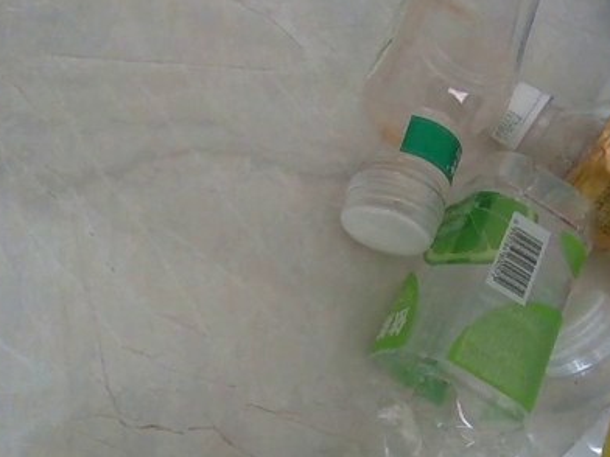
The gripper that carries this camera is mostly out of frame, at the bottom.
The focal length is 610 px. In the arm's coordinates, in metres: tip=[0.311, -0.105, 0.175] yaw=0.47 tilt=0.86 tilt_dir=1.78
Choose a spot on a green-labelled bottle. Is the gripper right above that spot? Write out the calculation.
Green-labelled bottle: pixel (487, 320)
Going straight down, the gripper lands at: (175, 447)
Gap right in the picture: about 0.100 m
Gap up in the picture: about 0.042 m
Picture right, in the arm's axes = (cos(yaw), sin(yaw)) = (cos(0.47), sin(0.47)) = (0.892, 0.453)
Picture up, in the arm's axes = (-sin(yaw), cos(yaw)) = (-0.453, 0.892)
Move = gap right * picture right + gap up * picture up = 0.100 * (0.892, 0.453) + 0.042 * (-0.453, 0.892) = (0.070, 0.083) m
Target = tip + move = (0.311, -0.105) + (0.070, 0.083) = (0.381, -0.022) m
Length of the move = sqrt(0.070^2 + 0.083^2) = 0.109 m
Lined up (within 0.02 m)? 0.109 >= 0.02, so no
